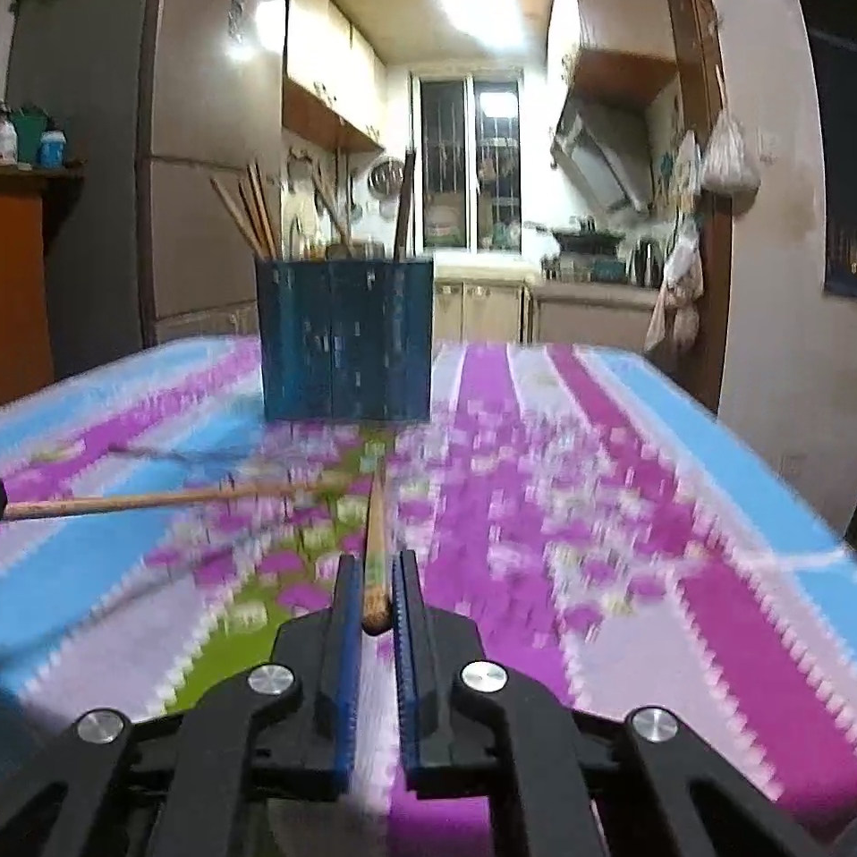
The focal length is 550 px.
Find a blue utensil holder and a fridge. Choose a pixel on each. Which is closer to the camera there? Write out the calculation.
Blue utensil holder: pixel (343, 337), depth ≈ 42.7 cm
Fridge: pixel (160, 145), depth ≈ 95.6 cm
Comparison: 42.7 < 95.6
Closer: blue utensil holder
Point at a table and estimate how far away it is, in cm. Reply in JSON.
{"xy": [687, 565], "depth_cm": 24.0}
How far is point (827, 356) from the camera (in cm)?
128.0
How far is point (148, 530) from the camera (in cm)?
28.5
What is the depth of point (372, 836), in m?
0.126
